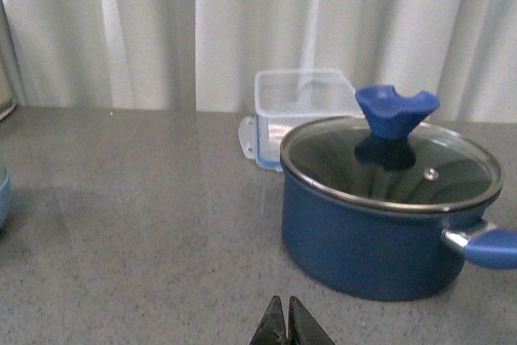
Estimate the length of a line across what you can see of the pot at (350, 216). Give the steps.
True span: about 14.7 cm
Edge pixels: (403, 98), (433, 293)
Span in the image = sqrt((433 - 403)^2 + (293 - 98)^2) = 197 px
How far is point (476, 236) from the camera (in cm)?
25.8
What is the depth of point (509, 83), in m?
0.638
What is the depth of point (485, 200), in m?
0.267
